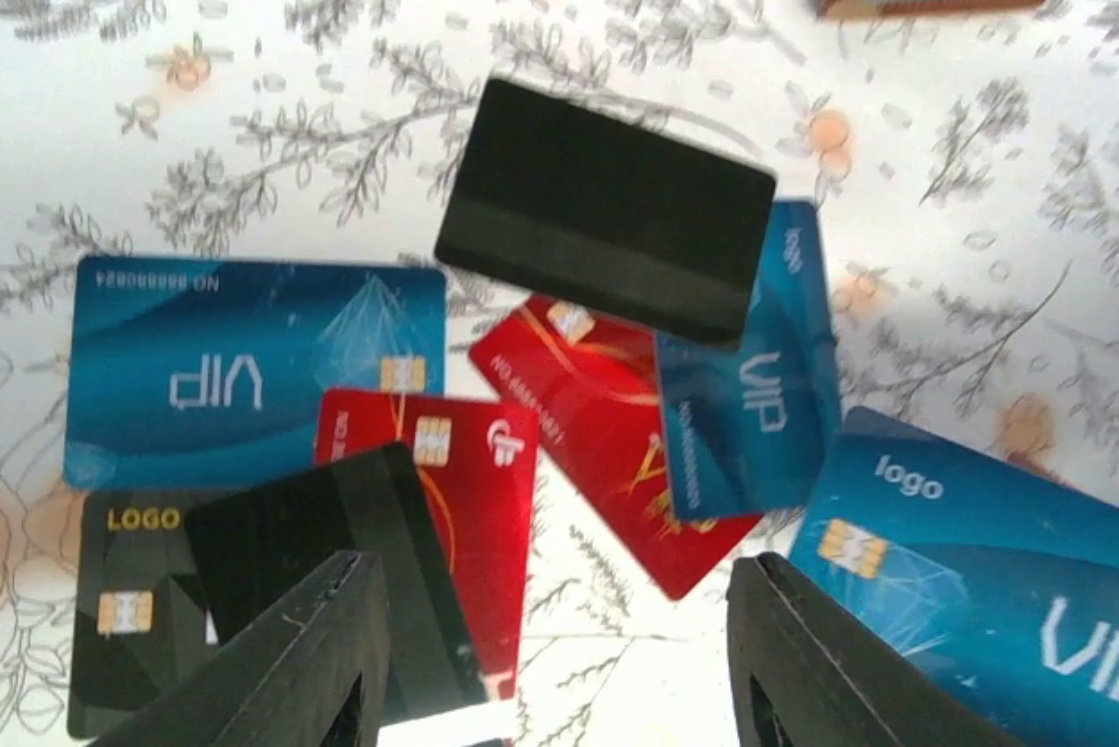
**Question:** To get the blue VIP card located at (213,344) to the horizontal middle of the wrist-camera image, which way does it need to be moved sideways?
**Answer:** right

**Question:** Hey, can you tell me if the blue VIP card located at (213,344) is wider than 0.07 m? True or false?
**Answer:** false

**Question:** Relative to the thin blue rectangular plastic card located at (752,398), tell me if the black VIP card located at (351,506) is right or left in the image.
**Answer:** left

